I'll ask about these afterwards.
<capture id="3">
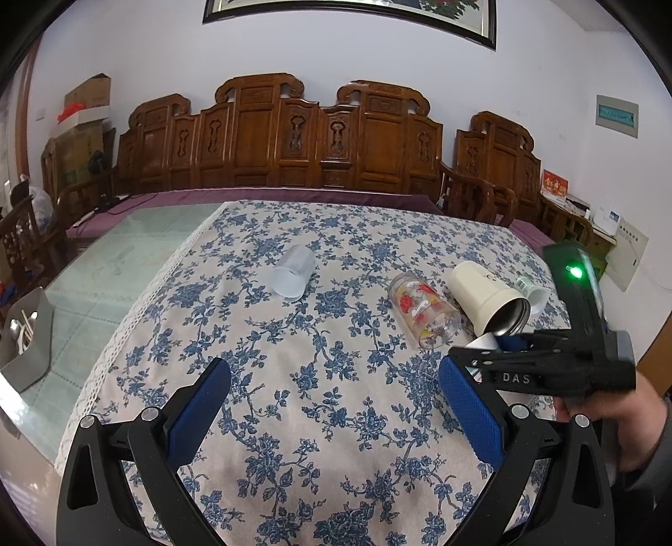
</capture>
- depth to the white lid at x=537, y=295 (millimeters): 375
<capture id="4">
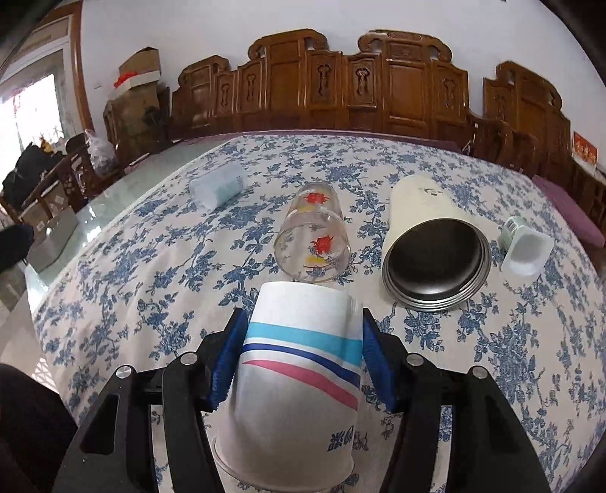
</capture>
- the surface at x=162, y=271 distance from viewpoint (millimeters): 247
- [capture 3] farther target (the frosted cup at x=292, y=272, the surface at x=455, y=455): frosted cup at x=292, y=272
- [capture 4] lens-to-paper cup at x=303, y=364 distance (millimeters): 80
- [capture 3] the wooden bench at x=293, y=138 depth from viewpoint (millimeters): 1225
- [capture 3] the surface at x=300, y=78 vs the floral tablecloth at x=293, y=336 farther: surface at x=300, y=78
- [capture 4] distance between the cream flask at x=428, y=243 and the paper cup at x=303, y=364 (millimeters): 160
